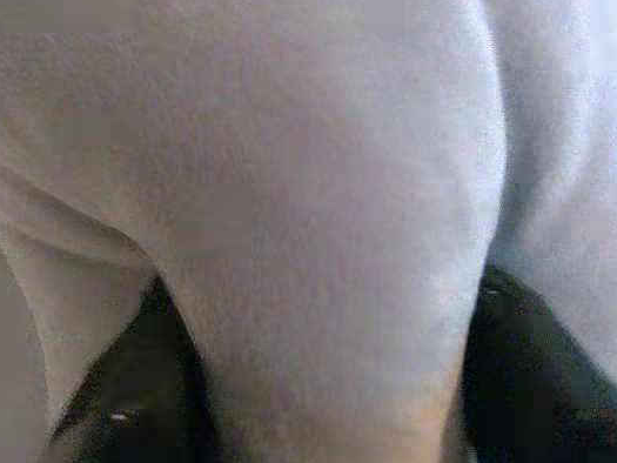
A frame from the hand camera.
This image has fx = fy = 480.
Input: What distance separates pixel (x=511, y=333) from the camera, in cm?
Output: ~6.7 centimetres
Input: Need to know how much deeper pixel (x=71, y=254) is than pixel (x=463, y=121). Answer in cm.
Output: ~2.5 centimetres
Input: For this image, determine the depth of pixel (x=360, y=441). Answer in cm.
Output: ~6.0 centimetres
